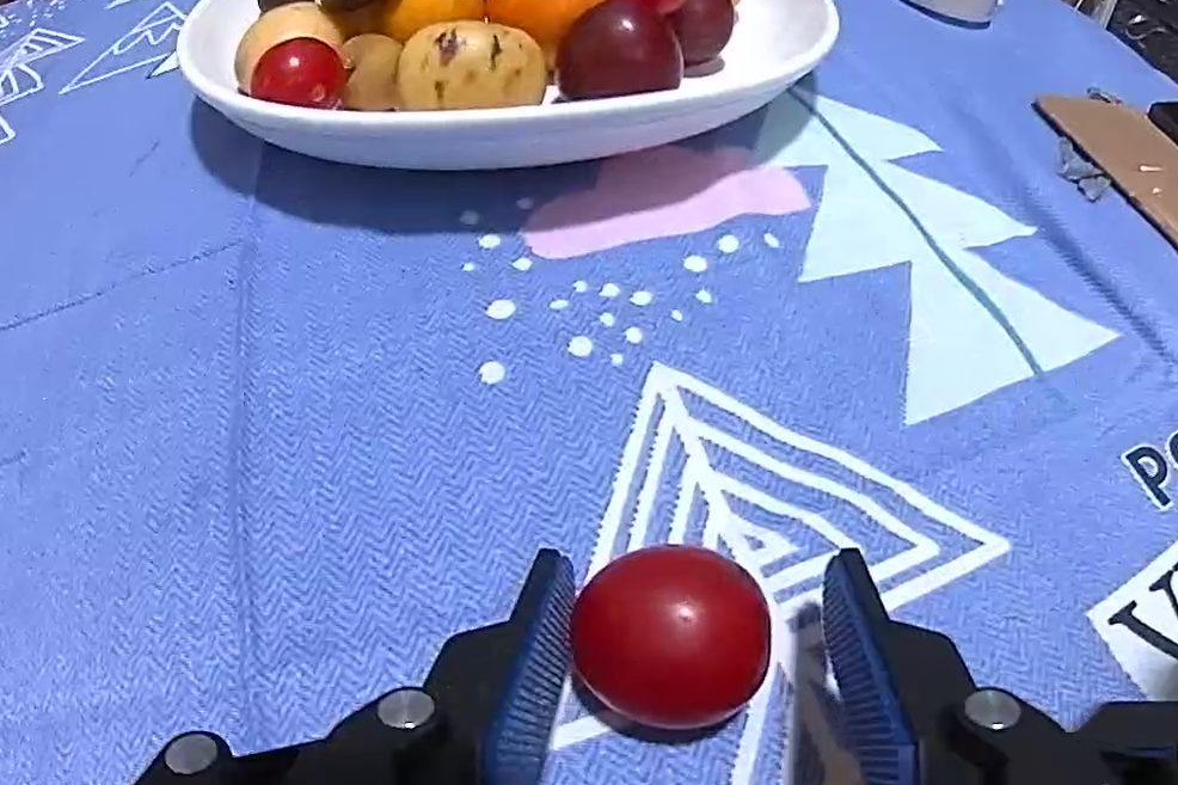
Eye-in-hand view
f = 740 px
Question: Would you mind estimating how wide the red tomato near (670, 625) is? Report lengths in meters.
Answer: 0.032 m

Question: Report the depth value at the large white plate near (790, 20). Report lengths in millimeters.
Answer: 275 mm

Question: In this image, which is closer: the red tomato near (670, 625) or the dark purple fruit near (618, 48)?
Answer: the red tomato

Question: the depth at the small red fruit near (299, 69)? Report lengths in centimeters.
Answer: 17.8 cm

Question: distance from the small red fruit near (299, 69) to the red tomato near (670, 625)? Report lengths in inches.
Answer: 7.3 in

